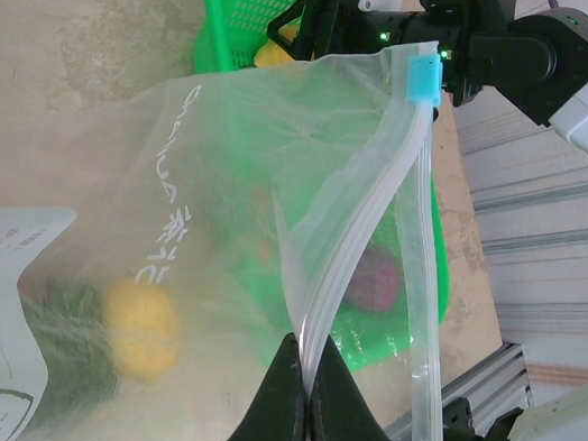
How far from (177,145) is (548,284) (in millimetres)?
662

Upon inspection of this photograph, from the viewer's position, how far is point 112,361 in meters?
0.327

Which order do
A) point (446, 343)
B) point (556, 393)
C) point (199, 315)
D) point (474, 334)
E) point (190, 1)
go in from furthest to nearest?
point (556, 393) > point (474, 334) > point (446, 343) > point (190, 1) > point (199, 315)

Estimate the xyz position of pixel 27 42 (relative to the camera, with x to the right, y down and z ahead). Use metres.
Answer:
(-0.207, -0.139, 0.333)

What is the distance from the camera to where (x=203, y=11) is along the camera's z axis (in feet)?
1.458

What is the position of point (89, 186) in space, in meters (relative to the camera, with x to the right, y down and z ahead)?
(-0.163, -0.027, 0.348)

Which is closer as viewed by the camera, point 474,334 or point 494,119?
point 474,334

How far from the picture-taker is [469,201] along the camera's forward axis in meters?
0.739

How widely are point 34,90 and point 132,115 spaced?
76 millimetres

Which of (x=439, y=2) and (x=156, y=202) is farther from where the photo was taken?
(x=156, y=202)

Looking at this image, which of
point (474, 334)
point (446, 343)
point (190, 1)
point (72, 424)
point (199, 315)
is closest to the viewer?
point (72, 424)

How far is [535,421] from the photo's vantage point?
17.88 inches

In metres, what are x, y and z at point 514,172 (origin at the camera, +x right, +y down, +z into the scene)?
(0.384, -0.084, 0.749)

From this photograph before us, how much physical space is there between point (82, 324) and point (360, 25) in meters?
0.327

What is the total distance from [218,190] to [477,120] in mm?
615

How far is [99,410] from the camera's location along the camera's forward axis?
318 mm

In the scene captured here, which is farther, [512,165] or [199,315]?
[512,165]

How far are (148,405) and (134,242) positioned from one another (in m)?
0.124

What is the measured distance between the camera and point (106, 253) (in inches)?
13.38

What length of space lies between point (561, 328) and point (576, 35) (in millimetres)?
607

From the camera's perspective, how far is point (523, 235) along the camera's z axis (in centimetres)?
75.1

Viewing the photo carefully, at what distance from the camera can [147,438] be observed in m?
0.327

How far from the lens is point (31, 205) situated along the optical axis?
0.322 meters
